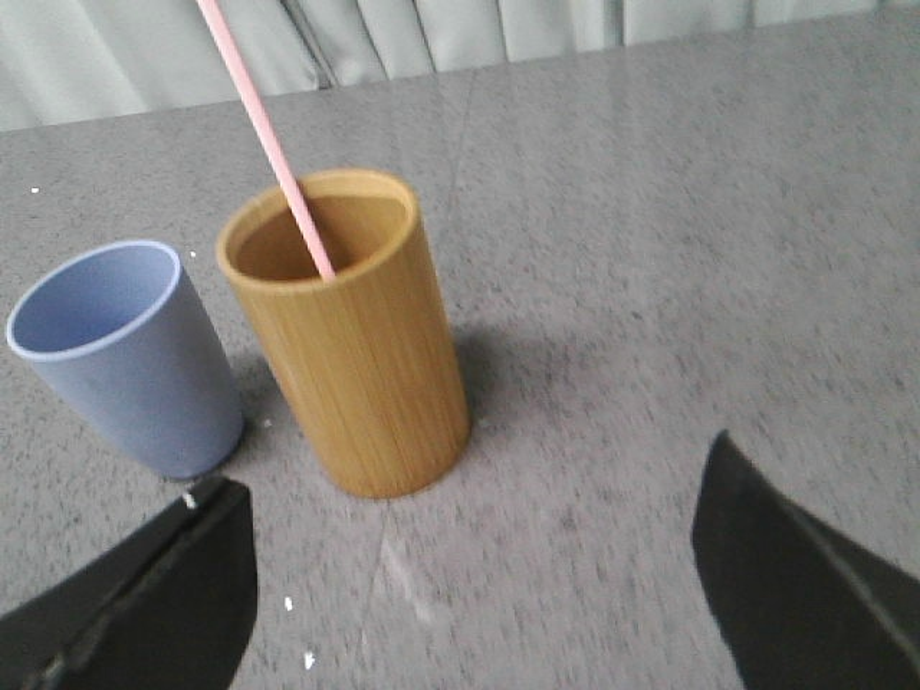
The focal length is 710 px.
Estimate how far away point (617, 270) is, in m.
0.431
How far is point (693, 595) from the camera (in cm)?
28.0
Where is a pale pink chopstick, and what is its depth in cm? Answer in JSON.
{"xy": [227, 53], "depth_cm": 28.1}
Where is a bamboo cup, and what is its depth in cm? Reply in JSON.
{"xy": [355, 344], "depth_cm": 27.2}
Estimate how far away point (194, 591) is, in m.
0.094
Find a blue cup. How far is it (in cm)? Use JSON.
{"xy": [109, 348], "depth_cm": 29.5}
